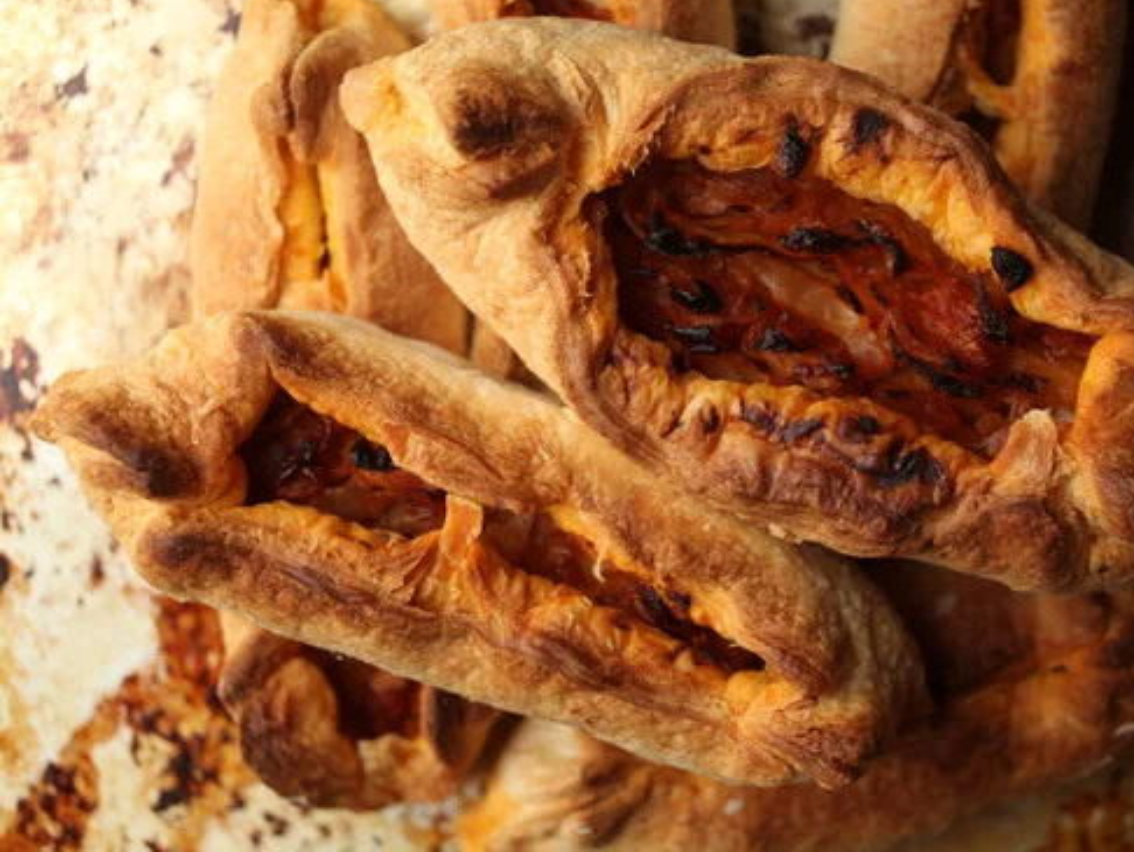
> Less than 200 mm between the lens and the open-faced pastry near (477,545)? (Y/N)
N.
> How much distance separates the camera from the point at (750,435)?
359 mm.
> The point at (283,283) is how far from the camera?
409 mm.
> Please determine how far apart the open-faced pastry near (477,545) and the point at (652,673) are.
33 mm.
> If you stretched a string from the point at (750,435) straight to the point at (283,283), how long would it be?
93 mm.
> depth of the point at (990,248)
359 mm.
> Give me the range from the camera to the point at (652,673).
385 mm.
